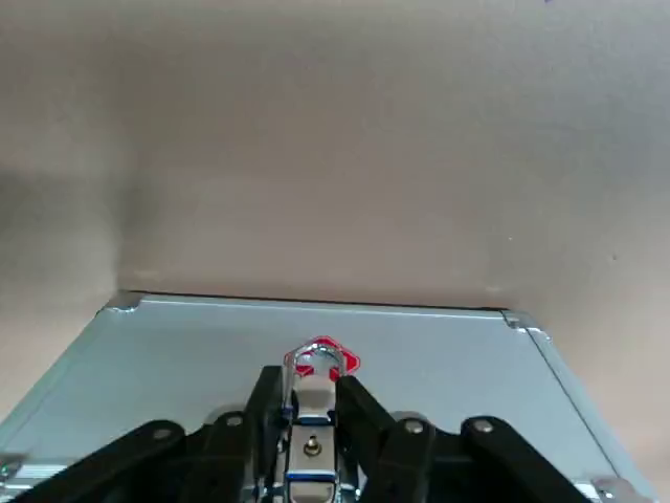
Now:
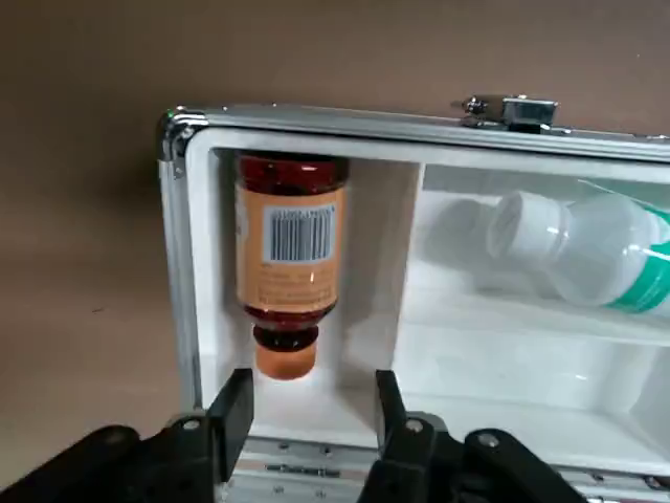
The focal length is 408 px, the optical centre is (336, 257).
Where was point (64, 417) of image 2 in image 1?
out of view
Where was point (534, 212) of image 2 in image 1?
out of view
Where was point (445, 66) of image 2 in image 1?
[312, 250]
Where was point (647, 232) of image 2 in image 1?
out of view
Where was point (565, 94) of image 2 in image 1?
[440, 272]
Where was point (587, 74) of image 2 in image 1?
[461, 254]
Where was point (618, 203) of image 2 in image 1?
out of view
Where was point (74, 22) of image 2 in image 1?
out of view
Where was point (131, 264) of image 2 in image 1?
hidden
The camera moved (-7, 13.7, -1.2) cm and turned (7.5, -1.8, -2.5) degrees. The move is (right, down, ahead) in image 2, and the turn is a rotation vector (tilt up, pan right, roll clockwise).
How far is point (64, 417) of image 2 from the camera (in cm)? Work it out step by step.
In image 1: out of view, so can't triangulate
Depth ≈ 35.4 cm
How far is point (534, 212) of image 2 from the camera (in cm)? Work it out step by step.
In image 1: out of view, so can't triangulate
Depth ≈ 15.0 cm
